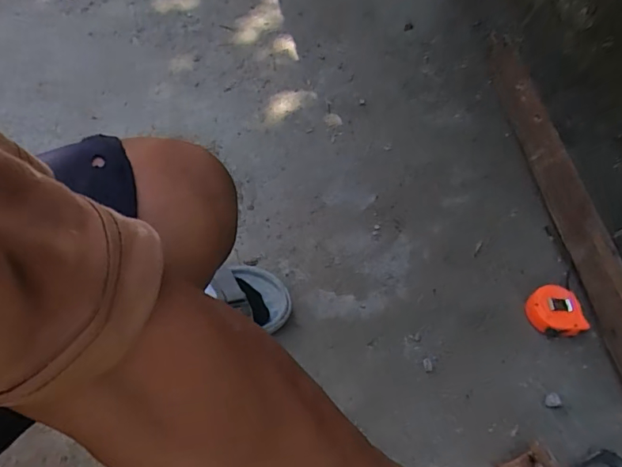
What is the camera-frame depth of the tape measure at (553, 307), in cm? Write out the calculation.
Edge pixels: (524, 310), (582, 310)
Actual size across the view ≈ 8.3 cm
Apparent size = 582 − 524 = 58 px
Focal length ≈ 490 px
Depth = focal length × actual size ÷ apparent size = 490 × 8.3 ÷ 58 = 70.1 cm
